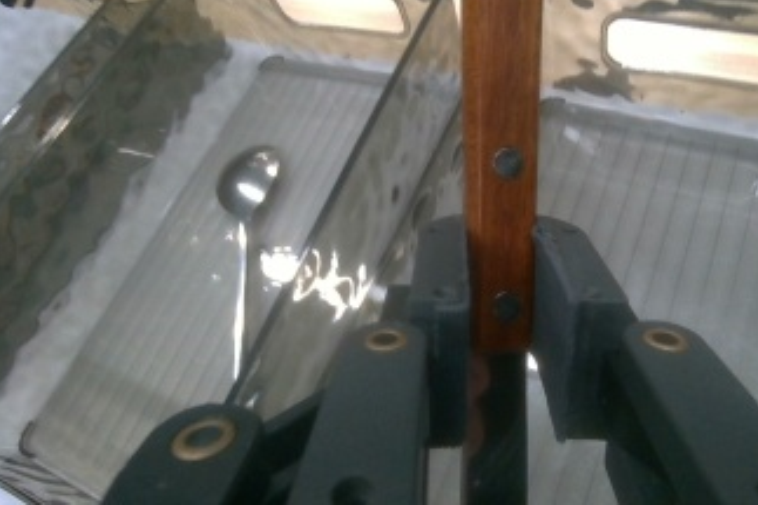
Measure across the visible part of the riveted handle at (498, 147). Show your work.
True size ~ 1.1 cm
Opposite edges: (465, 147), (536, 147)
Apparent size = 536 - 465 = 71 px
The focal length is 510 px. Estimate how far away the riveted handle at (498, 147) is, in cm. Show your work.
Distance = focal length * true size / apparent size = 510 * 1.1 / 71 = 7.9 cm
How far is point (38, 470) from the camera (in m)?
0.234
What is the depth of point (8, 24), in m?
0.355
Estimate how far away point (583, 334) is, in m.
0.072
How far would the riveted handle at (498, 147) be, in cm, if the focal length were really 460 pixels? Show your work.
Distance = focal length * true size / apparent size = 460 * 1.1 / 71 = 7.1 cm
